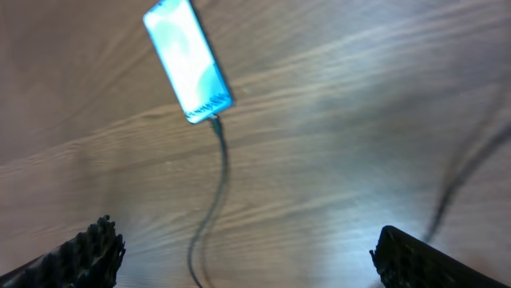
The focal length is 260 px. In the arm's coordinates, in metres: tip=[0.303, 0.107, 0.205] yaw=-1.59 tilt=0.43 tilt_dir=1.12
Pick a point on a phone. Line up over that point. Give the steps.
Phone: at (171, 19)
Going straight down, the gripper lands at: (328, 129)
Offset right in the picture ≈ -0.199 m
Offset up in the picture ≈ 0.125 m
Picture right, in the arm's axes = (cos(yaw), sin(yaw)) = (cos(-1.59), sin(-1.59)) = (-0.019, -1.000)
Picture up, in the arm's axes = (-sin(yaw), cos(yaw)) = (1.000, -0.019)
Move = offset right × picture right + offset up × picture up = -0.199 × (-0.019, -1.000) + 0.125 × (1.000, -0.019) = (0.129, 0.197) m
New position = tip + move = (0.303, 0.107) + (0.129, 0.197) = (0.432, 0.304) m
Distance to move = √(0.129² + 0.197²) = 0.235 m
Lined up to begin with (within 0.02 m)? 0.235 ≥ 0.02, so no
